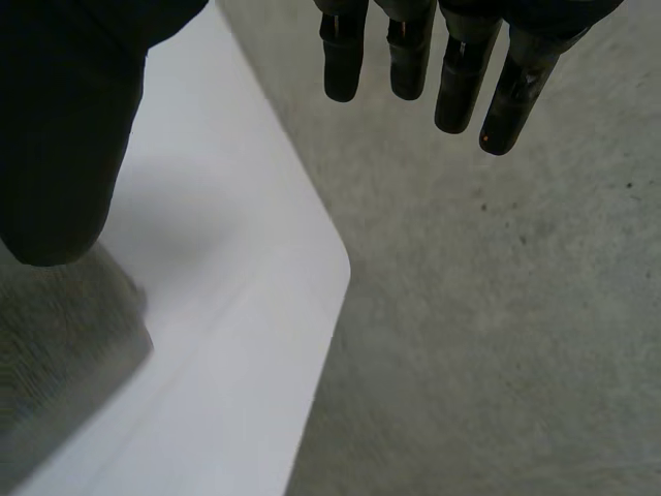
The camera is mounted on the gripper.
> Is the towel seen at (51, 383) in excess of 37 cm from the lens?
no
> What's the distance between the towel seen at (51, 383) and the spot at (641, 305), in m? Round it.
That's roughly 0.70 m.
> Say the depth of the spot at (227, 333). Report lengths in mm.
Roughly 302 mm.
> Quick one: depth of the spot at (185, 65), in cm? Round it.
It's 39 cm away.
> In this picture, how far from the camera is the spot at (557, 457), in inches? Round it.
It's 28 in away.
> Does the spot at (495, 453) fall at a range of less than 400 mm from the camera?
no
